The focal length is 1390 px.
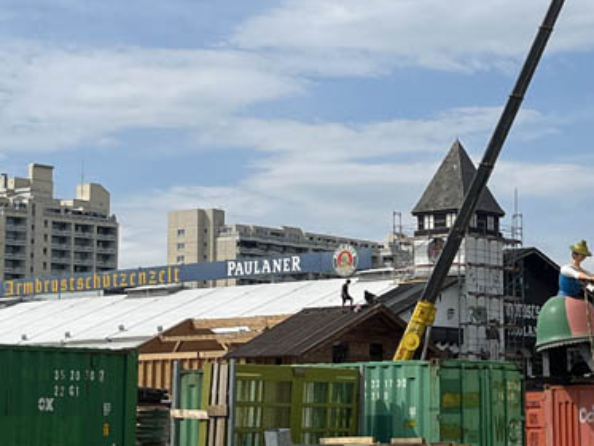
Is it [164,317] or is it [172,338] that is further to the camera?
[164,317]

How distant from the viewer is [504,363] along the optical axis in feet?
83.1

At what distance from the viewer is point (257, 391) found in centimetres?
2169

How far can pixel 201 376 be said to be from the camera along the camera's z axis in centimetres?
2179

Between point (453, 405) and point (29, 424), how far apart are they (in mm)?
7295

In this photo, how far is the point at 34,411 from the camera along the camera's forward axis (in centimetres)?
2067

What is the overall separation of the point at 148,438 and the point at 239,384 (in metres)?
2.93

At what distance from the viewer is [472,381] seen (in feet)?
79.5

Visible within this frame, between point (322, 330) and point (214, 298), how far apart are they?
2600 cm

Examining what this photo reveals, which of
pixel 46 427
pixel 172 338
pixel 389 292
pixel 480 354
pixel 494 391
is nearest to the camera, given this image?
pixel 46 427

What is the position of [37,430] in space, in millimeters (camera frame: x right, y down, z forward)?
(-3774, 3026, 20662)

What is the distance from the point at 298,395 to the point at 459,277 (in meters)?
55.4

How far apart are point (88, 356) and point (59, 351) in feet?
2.03

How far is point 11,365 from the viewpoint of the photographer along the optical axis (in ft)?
67.0

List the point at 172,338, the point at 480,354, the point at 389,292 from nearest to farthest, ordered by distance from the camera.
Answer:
the point at 172,338, the point at 389,292, the point at 480,354

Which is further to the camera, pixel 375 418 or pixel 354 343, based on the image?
pixel 354 343

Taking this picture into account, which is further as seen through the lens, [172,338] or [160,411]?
[172,338]

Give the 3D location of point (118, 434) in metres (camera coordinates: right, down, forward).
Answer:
(-2.76, 3.27, 21.92)

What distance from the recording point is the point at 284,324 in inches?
1723

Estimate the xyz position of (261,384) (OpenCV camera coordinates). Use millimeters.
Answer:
(-539, 2517, 21806)

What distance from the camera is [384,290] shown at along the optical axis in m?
65.5

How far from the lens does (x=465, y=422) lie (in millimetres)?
23955

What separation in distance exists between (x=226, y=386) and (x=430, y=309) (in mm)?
10873
